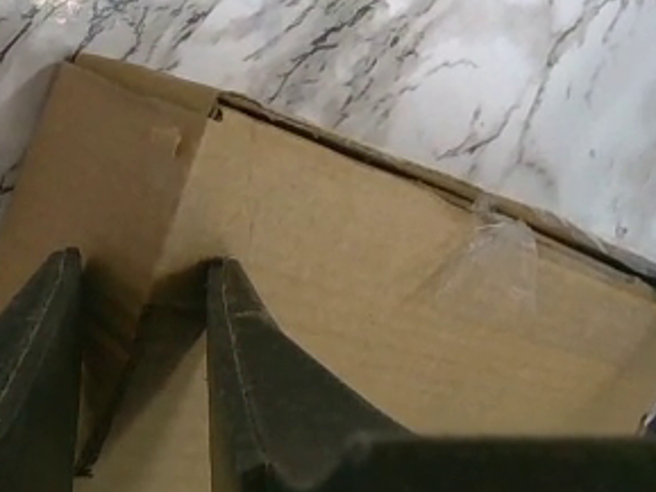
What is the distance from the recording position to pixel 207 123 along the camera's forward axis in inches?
5.18

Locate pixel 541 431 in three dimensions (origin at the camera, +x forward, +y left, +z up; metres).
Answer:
(0.236, -0.052, -0.046)

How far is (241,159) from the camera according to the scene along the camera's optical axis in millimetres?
139

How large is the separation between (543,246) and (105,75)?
0.348 feet

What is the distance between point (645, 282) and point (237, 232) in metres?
0.14

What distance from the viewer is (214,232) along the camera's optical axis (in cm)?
14.0

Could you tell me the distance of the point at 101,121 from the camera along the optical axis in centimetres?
14.9

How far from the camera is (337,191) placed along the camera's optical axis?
0.16m

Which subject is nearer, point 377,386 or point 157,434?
point 157,434

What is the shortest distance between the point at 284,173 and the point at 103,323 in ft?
0.13

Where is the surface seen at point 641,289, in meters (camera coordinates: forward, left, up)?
(0.243, -0.078, -0.010)

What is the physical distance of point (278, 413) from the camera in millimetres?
84

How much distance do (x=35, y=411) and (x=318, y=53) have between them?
137 millimetres

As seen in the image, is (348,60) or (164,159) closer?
(164,159)

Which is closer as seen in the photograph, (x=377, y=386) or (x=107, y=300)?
(x=107, y=300)

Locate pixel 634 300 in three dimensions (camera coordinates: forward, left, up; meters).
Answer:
(0.242, -0.076, -0.013)

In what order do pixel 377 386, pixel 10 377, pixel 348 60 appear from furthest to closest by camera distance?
pixel 348 60
pixel 377 386
pixel 10 377

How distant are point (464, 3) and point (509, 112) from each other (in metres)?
0.04

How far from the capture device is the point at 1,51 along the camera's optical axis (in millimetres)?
157

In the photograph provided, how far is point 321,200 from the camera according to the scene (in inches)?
6.13

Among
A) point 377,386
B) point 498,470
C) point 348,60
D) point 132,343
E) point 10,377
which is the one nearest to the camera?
point 498,470

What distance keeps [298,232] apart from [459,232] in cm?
4.4

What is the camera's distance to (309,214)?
0.508 feet
